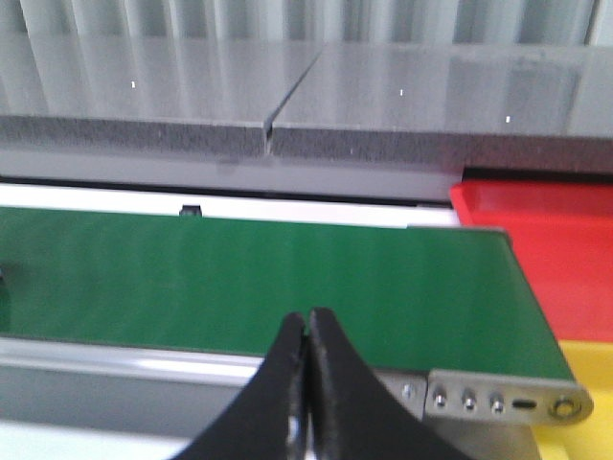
So how far is point (238, 338) from the yellow tray located at (584, 360)? Use centimeters. Number only. 23.0
So how far is the red tray located at (541, 249) from point (204, 277)? Use centimeters. Number only. 34.3
So how far is point (479, 170) from point (439, 377)? Use centimeters. Number only. 34.1
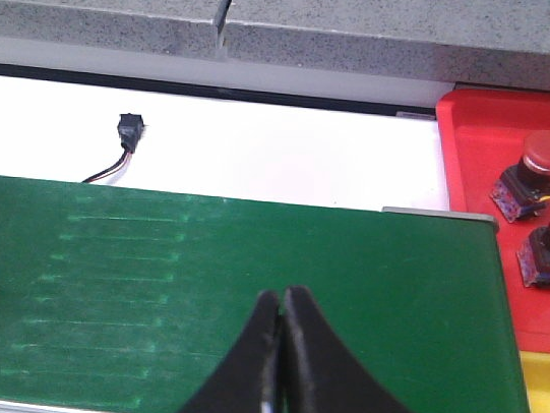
So how far is the red plastic tray located at (475, 193) from point (423, 7)? Use centimeters. Number only. 17.3
So how far is point (395, 68) from the yellow plastic tray located at (546, 392)? Use centimeters. Number only. 27.7
So how far is point (311, 399) from point (410, 157)? Use centimeters. Number only. 41.8
